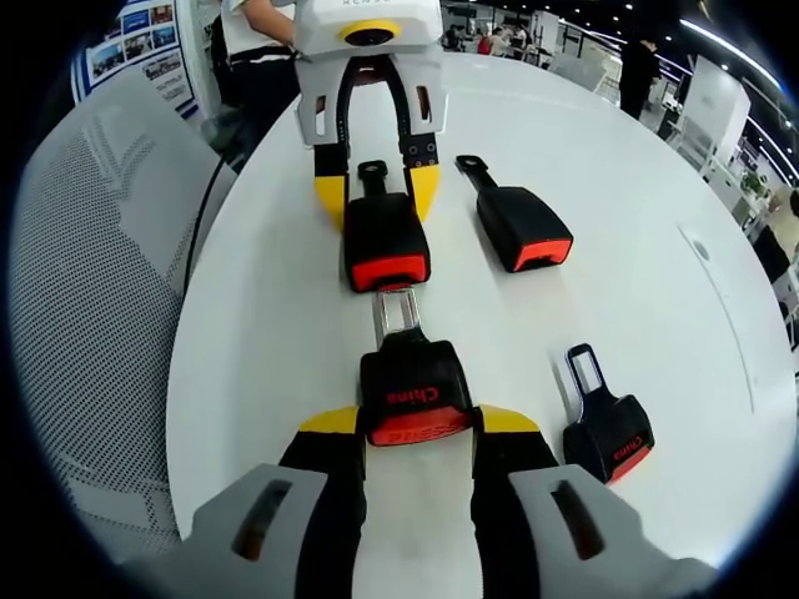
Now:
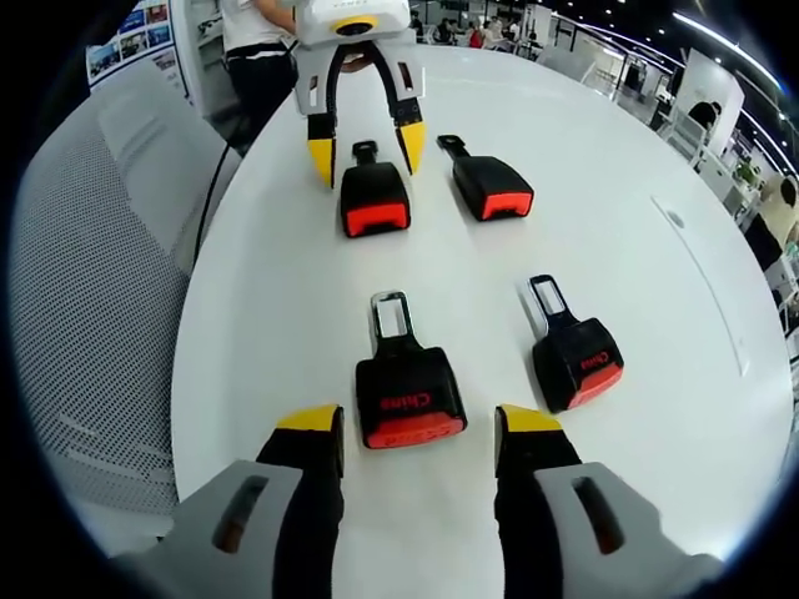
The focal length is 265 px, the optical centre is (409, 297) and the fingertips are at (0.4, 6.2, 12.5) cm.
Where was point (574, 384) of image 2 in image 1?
[604, 476]
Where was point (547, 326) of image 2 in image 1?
[582, 407]
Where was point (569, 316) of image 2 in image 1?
[606, 393]
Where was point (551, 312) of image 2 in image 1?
[587, 390]
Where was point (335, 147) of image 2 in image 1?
[348, 186]
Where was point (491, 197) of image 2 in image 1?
[526, 248]
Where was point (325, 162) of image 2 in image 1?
[335, 205]
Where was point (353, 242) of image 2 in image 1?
[362, 296]
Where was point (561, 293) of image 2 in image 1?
[598, 365]
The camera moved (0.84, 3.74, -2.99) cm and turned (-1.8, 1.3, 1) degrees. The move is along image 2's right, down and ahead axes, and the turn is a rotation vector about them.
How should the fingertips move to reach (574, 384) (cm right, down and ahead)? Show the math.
Same point in image 1: (604, 476)
Lens distortion: too large to triangulate
Estimated depth ≈ 11.5 cm
Right of the camera ≈ 8.8 cm
Down from the camera ≈ 4.6 cm
Offset = (right, down, depth) − fingertips = (8.8, 4.6, 11.5) − (0.4, 6.2, 12.5) = (8.4, -1.6, -1.0) cm
Between the fingers? no
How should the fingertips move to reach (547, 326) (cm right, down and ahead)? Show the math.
Same point in image 1: (582, 407)
Lens distortion: too large to triangulate
Estimated depth ≈ 14.9 cm
Right of the camera ≈ 8.6 cm
Down from the camera ≈ 1.8 cm
Offset = (right, down, depth) − fingertips = (8.6, 1.8, 14.9) − (0.4, 6.2, 12.5) = (8.2, -4.4, 2.4) cm
Between the fingers? no
